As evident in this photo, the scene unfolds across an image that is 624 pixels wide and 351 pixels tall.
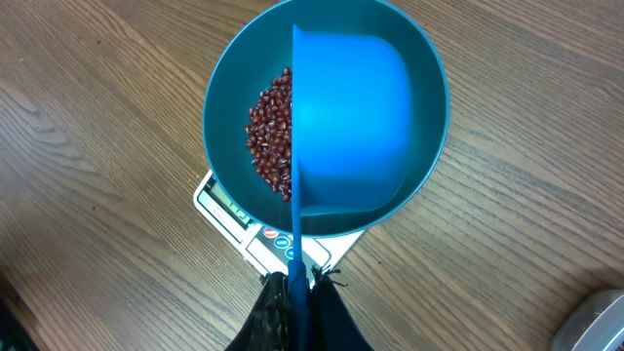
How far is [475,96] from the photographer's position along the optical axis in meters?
0.281

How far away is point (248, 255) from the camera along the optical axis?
0.997ft

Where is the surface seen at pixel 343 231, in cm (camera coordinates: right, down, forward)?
(2.2, 3.7, 20.3)

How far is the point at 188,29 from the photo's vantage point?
365 mm

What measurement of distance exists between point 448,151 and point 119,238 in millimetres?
363

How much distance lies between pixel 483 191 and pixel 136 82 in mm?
393

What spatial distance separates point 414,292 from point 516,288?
81 mm

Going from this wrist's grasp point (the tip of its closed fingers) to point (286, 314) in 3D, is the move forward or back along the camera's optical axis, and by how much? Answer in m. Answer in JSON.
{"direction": "back", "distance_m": 0.028}

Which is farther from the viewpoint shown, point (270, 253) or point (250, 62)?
point (270, 253)

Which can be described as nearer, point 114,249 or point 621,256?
point 621,256

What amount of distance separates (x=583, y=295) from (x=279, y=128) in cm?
27.6

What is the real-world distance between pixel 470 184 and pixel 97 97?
43.1 cm

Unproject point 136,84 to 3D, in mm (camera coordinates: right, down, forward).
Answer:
(-206, -107, 375)

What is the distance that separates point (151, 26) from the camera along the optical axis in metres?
0.379

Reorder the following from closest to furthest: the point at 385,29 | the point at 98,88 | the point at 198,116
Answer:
the point at 385,29, the point at 198,116, the point at 98,88

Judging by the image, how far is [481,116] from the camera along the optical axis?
10.97 inches

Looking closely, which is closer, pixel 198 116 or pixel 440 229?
pixel 440 229

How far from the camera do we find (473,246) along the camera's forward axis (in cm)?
27.0

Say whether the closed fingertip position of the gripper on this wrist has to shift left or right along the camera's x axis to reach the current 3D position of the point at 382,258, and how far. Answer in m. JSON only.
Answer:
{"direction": "right", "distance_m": 0.067}

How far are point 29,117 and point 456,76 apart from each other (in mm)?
520

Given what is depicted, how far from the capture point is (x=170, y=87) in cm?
36.3

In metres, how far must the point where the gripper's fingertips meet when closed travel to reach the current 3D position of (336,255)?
0.188

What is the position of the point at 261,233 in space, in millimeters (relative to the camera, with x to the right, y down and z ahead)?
(-45, 56, 300)

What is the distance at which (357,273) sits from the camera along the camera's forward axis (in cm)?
29.2

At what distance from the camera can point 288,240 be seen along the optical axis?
291 millimetres

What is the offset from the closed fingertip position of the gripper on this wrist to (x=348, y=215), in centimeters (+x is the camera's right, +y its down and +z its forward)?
(2.9, -0.4, 13.7)

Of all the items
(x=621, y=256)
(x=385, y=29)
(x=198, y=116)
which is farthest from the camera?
(x=198, y=116)
